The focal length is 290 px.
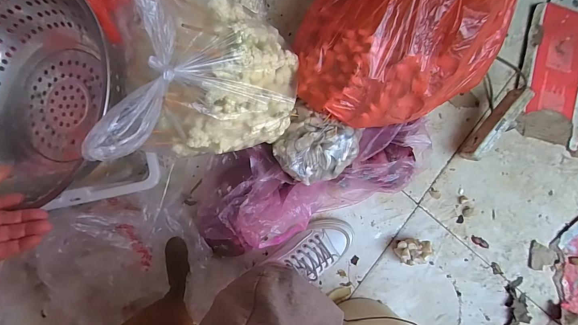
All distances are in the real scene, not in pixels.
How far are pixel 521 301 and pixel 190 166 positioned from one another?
78.3 centimetres

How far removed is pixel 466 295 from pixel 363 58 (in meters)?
0.570

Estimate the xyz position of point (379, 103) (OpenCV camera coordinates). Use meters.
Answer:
(0.142, -0.093, 0.450)

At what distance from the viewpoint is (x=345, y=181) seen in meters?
0.548

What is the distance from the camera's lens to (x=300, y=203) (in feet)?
1.583

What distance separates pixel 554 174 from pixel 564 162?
0.119 feet

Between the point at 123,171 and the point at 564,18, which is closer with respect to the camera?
the point at 123,171

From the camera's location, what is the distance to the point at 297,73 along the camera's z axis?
1.574 feet

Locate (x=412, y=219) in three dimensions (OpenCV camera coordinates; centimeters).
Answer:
(27.4, 12.6, 63.9)

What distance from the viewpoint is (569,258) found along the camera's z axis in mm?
646

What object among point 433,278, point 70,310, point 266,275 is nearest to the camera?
point 266,275

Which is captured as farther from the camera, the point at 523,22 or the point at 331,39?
the point at 523,22

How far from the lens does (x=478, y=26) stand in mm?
374

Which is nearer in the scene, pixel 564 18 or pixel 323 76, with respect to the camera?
pixel 323 76

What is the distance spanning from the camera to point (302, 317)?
0.944ft

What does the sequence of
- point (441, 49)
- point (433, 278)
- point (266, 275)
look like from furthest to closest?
point (433, 278) → point (441, 49) → point (266, 275)

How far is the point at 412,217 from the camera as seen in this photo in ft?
2.096

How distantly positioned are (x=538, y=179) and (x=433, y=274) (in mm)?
318

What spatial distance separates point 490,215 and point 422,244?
196mm

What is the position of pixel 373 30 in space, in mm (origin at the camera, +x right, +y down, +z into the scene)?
(117, -183, 397)

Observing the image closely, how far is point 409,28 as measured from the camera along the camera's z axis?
1.268 ft

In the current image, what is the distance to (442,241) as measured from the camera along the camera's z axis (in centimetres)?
63.7

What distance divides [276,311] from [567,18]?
2.881 feet
